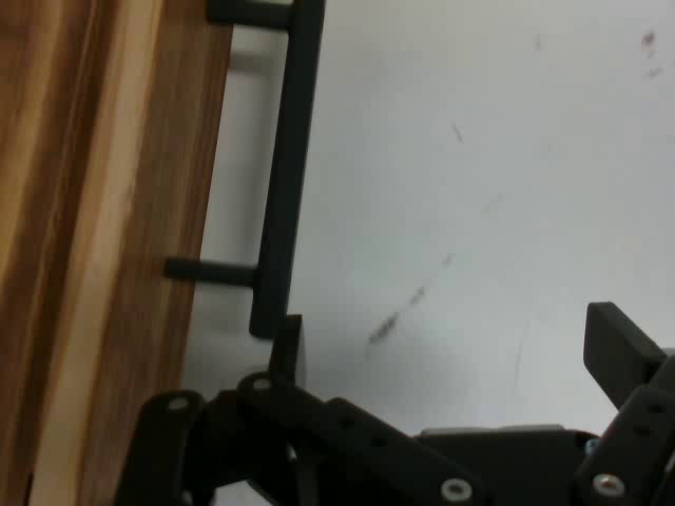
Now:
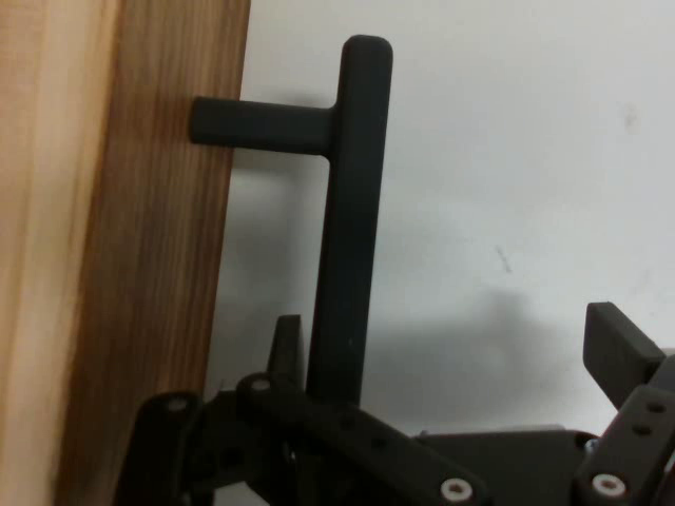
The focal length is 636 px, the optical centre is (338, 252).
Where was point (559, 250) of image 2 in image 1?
[497, 130]
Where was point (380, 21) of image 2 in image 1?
out of view
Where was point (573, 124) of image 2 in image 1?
[507, 52]
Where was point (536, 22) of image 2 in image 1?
out of view
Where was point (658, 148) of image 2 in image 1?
[562, 67]
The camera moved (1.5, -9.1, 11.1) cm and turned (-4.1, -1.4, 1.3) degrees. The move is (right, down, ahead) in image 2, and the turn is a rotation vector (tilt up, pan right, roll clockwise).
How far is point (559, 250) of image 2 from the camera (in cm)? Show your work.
In image 1: (497, 130)
Lens distortion: small
With the camera's turn undone = (497, 130) rotated by (4.1, 1.4, -1.3) degrees = (513, 77)
Disparity in y = 77 - 250 = -173 px
Pixels from centre = 77 - 252 = -175 px
Depth = (focal length · move down - pixels from centre · move ahead) / disparity = (636 · (-9.1) - (-175) · 11.1) / (-173) = (-5787.6 - (-1942.5)) / (-173) = -3845.1 / (-173) = 22.2 cm
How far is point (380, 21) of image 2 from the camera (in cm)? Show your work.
In image 1: out of view, so can't triangulate
Estimated depth ≈ 23.5 cm
